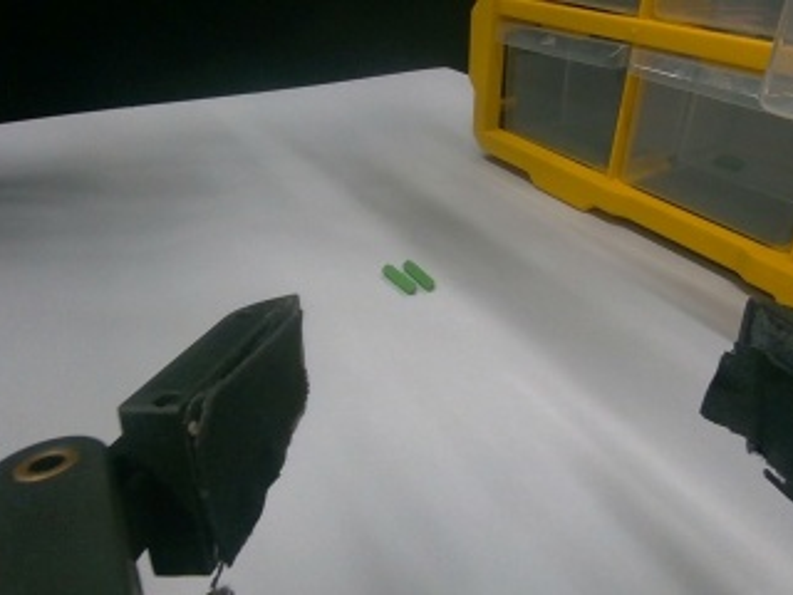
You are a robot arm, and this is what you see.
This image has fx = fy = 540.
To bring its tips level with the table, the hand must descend 9.4 cm.
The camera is 16.4 cm above the table.
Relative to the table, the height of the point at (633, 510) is 0.0 cm.
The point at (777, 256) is 2.2 cm above the table.
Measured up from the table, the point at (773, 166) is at 6.3 cm.
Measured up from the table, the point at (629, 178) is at 2.8 cm.
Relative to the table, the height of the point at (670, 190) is 3.0 cm.
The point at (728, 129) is 7.3 cm above the table.
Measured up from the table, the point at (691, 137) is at 6.3 cm.
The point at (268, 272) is 0.0 cm above the table.
